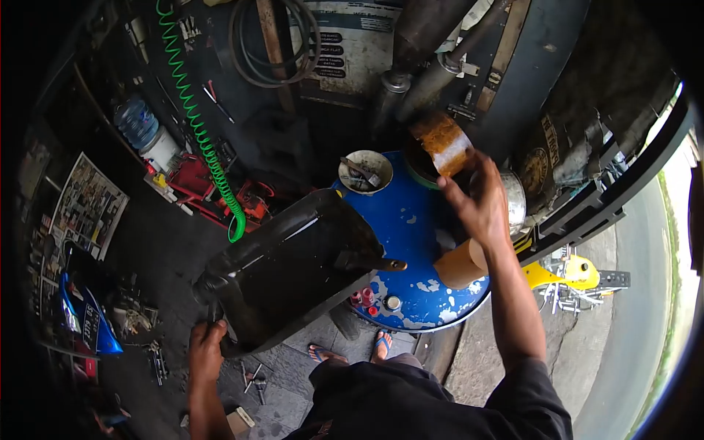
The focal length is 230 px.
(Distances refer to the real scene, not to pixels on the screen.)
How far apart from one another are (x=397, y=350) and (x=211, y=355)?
121.0 cm

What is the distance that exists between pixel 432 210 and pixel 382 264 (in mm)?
401

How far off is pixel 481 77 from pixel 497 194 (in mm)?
434

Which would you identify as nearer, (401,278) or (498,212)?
(498,212)

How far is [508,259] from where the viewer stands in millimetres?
263

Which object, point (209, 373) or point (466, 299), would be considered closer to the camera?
point (209, 373)

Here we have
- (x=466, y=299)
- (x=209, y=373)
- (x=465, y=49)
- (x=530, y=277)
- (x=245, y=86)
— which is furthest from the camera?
(x=530, y=277)

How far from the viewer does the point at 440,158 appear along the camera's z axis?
492mm

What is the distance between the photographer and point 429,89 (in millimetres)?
467

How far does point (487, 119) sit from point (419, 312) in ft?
1.958

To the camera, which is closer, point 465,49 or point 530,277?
point 465,49

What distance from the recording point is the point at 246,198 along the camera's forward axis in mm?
1037

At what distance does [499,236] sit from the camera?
26.5 centimetres

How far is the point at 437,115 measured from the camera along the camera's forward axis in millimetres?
490

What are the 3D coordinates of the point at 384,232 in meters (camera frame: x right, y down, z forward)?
(0.062, 0.040, 0.642)

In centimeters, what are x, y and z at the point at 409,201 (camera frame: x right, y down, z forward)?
(14.3, -5.4, 68.8)

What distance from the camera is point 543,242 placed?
1.506 feet

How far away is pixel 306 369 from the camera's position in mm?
1130

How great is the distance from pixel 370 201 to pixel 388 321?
0.349 metres

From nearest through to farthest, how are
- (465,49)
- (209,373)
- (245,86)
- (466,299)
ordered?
(209,373), (465,49), (466,299), (245,86)

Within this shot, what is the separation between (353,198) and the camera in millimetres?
678

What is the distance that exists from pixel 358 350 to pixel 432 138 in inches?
47.72

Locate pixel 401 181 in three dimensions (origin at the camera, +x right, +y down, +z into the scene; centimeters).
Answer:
(12.5, -12.2, 72.4)
